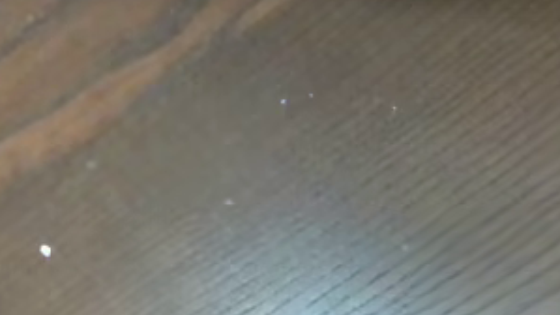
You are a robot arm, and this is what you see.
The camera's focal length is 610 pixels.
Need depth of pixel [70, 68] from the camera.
Close to 0.242 metres.

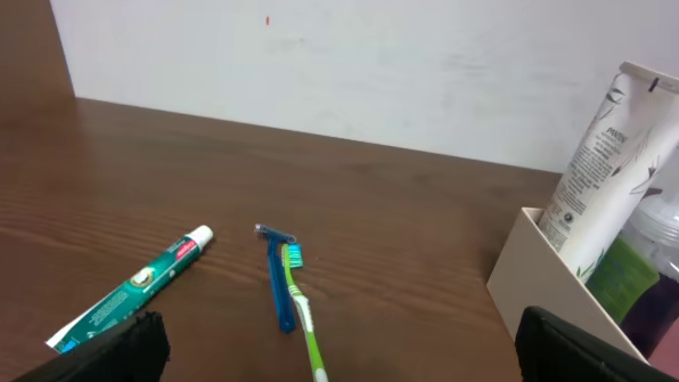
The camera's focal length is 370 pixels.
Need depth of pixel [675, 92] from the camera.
Close to 0.211 metres.

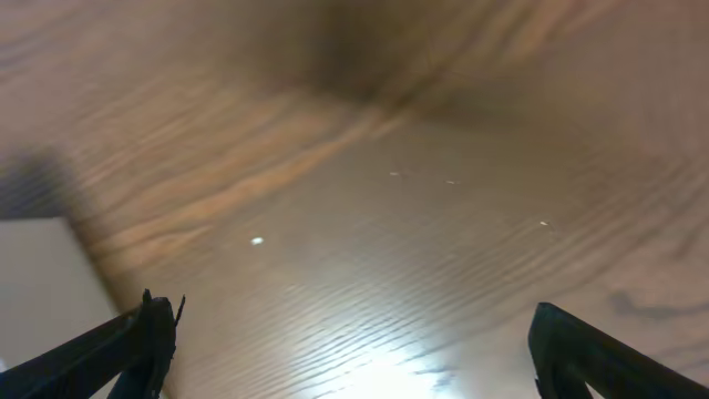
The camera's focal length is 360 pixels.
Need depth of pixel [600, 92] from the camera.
Close to 0.256 metres.

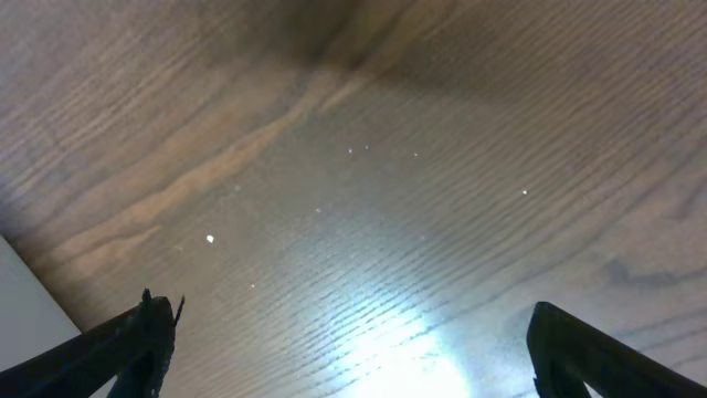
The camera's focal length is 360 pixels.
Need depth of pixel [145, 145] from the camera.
Close to 0.247 metres.

